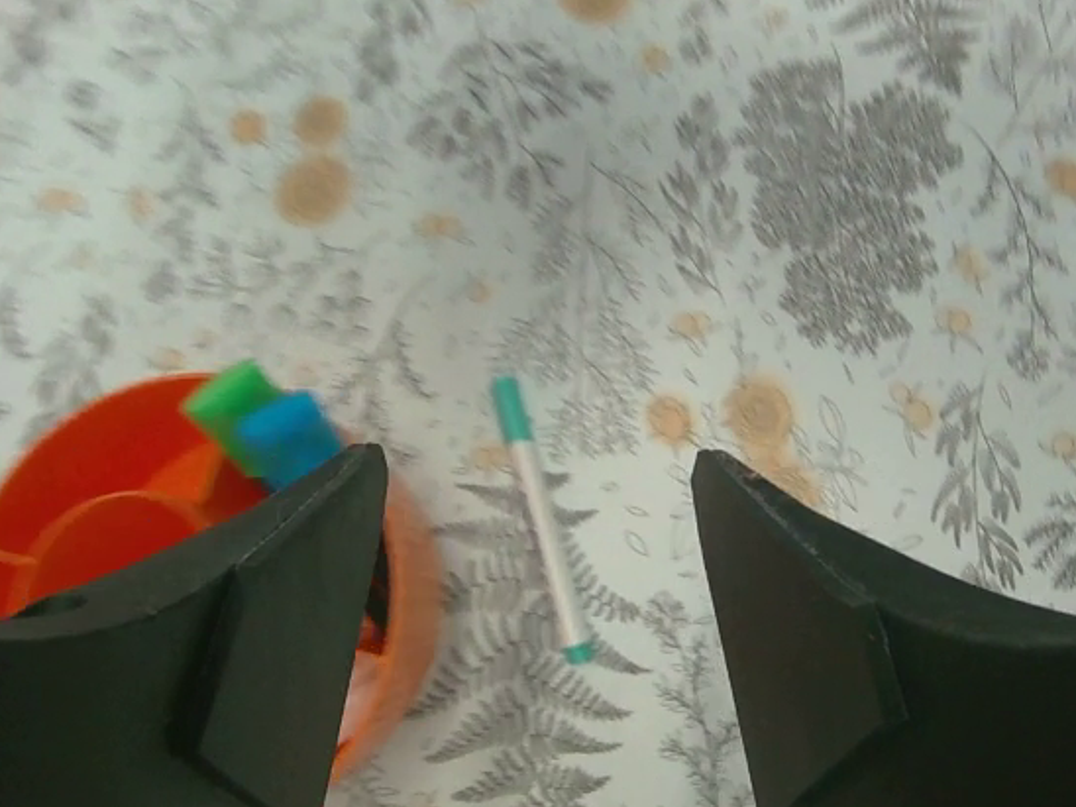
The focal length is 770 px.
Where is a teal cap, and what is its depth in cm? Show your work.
Location: (513, 411)
Endpoints: (501, 379), (520, 441)
Apparent size = sqrt((520 - 501)^2 + (441 - 379)^2) = 65 px
Real size: about 2.9 cm
Distance from the camera = focal length * real size / apparent size = 770 * 2.9 / 65 = 34.4 cm
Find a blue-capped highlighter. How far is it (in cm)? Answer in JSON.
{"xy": [289, 434], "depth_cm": 23.2}
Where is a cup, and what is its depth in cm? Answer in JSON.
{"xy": [69, 484], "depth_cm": 27.0}
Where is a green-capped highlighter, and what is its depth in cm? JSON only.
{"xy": [228, 399], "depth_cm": 23.8}
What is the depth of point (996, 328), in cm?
33.9
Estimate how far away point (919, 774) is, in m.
0.064
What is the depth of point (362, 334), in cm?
36.2
